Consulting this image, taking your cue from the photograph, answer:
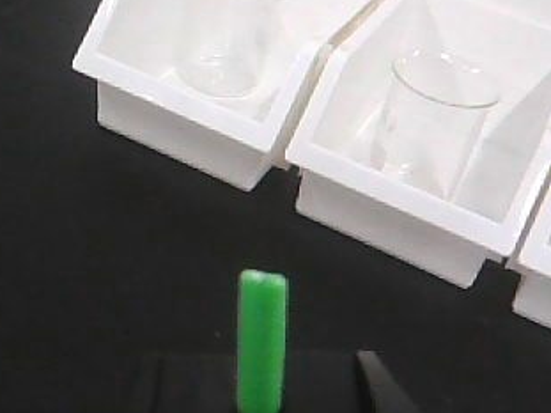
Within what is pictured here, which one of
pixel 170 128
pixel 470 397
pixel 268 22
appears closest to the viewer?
pixel 470 397

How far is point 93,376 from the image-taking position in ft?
1.491

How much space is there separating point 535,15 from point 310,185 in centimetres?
24.7

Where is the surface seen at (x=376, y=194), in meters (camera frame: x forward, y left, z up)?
(0.542, -0.063, 0.008)

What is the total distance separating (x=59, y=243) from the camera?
0.528 metres

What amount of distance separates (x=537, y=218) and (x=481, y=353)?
8.8 centimetres

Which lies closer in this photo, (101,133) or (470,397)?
(470,397)

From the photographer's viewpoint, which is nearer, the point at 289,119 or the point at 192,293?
the point at 192,293

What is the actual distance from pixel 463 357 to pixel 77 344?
0.226 m

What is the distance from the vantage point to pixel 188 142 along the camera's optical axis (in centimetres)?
60.4

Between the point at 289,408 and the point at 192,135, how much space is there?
0.500 metres

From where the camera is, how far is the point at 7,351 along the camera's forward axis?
17.93 inches

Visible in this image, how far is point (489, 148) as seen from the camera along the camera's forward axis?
64.2 centimetres

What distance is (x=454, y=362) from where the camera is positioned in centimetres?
52.2

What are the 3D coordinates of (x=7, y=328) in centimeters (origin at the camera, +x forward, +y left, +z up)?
(46.7, 14.3, -6.5)

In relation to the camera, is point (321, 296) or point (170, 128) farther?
point (170, 128)

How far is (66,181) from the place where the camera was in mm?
576

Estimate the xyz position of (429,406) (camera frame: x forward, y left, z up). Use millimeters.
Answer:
(490, -85, -111)

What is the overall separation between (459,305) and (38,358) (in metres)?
0.265

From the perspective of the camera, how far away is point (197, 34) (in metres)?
0.696

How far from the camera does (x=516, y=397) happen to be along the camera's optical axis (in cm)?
51.1

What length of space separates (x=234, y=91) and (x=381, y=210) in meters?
0.198

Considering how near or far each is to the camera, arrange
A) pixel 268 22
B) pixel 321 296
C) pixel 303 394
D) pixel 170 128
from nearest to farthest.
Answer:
pixel 303 394
pixel 321 296
pixel 170 128
pixel 268 22
